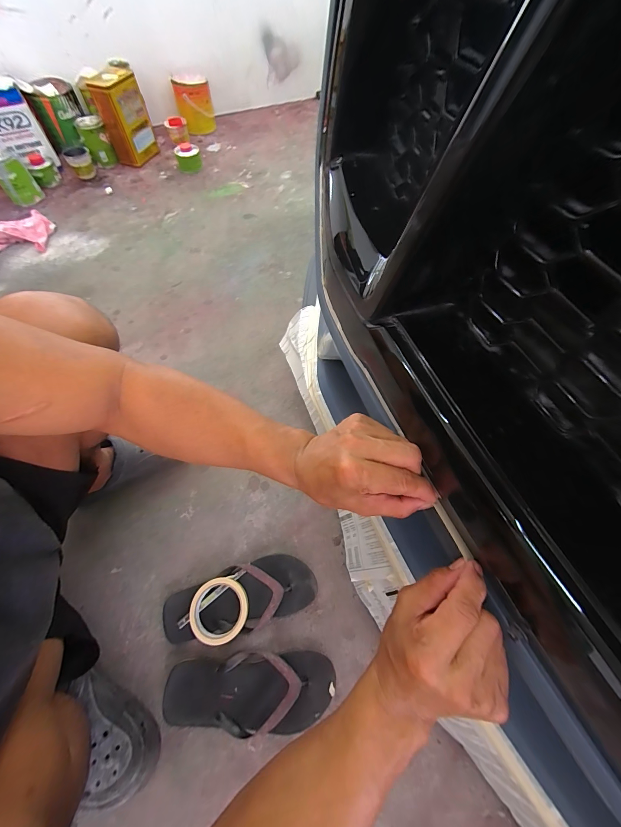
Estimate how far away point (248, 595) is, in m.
0.535
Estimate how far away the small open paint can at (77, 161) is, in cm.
124.3
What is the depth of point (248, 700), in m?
0.477
